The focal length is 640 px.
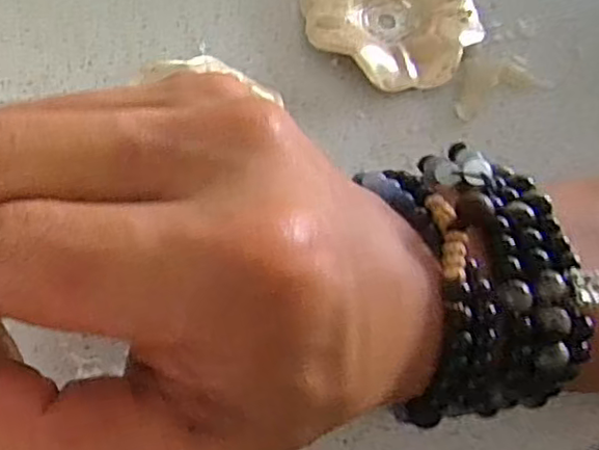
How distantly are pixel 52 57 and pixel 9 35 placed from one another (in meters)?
0.021

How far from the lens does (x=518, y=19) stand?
28.2cm

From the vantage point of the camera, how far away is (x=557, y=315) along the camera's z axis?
0.546ft

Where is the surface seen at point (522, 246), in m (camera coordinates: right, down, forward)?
(0.051, 0.004, 0.172)

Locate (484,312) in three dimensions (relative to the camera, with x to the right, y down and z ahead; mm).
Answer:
(40, 19, 163)

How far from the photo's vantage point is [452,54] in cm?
25.8

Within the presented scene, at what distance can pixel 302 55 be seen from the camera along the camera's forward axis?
0.841ft

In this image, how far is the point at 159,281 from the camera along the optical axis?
0.329 feet

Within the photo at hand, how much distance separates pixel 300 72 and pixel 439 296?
125 millimetres

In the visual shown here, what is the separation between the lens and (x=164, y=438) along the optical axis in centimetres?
12.1

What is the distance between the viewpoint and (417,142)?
0.834 ft

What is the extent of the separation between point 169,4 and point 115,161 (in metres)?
0.165

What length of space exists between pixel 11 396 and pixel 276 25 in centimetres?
19.1

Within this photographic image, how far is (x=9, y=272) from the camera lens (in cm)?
9.9

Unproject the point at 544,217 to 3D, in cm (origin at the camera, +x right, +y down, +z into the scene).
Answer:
(5.8, -0.3, 17.9)

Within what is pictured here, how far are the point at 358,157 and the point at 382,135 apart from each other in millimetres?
14

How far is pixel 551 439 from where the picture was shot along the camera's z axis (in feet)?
0.753
